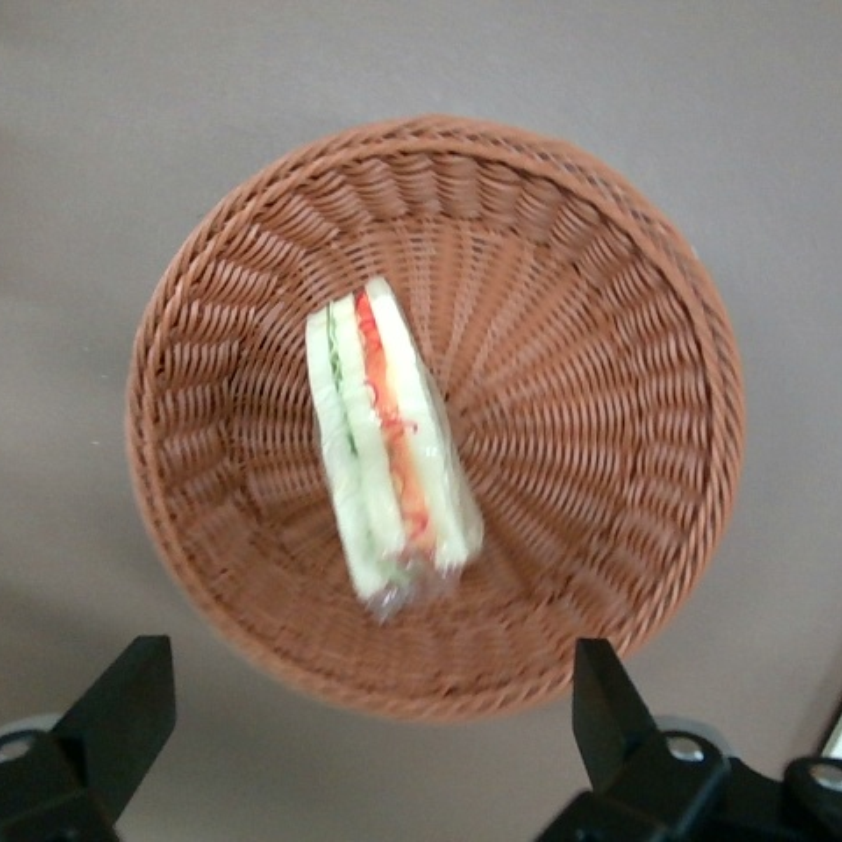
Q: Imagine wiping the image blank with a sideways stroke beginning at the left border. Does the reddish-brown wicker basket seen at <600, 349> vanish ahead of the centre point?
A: no
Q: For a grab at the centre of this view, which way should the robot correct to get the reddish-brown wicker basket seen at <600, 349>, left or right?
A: right
